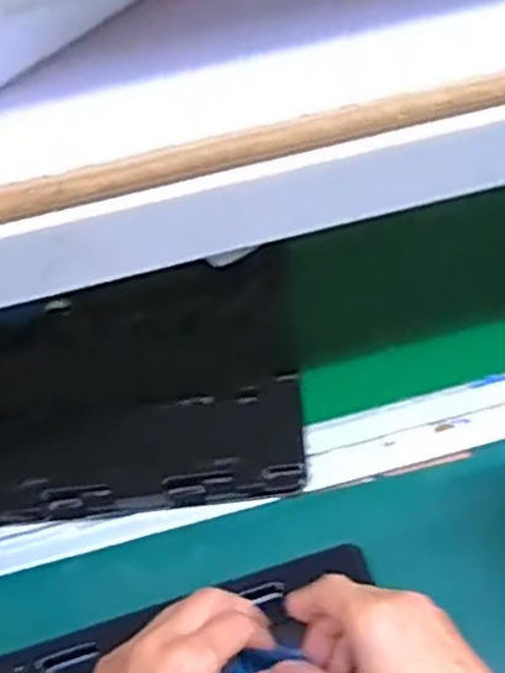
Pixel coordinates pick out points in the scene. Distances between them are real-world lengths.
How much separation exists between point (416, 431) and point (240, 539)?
0.13 metres

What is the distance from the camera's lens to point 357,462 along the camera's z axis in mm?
504

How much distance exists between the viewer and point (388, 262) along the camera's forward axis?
615 mm

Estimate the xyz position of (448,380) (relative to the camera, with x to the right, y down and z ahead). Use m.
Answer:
(0.130, 0.030, 0.534)

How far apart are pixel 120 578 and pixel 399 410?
20.4 cm

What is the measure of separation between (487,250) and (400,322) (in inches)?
3.19

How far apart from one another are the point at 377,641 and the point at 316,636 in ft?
0.25

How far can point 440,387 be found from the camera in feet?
1.74

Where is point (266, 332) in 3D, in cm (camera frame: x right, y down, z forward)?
(1.1, 0.0, 59.2)

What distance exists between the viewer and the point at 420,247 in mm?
611

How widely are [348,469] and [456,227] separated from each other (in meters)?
0.21

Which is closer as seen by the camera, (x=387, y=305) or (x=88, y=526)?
(x=88, y=526)

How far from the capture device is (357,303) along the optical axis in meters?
0.61

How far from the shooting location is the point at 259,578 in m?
0.47

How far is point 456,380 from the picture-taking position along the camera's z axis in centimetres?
53.4

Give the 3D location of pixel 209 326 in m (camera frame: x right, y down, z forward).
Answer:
(-0.029, -0.003, 0.583)

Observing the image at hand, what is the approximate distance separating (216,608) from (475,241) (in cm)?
34.1

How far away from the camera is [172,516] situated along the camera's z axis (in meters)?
0.49

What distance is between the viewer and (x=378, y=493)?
48.3 cm
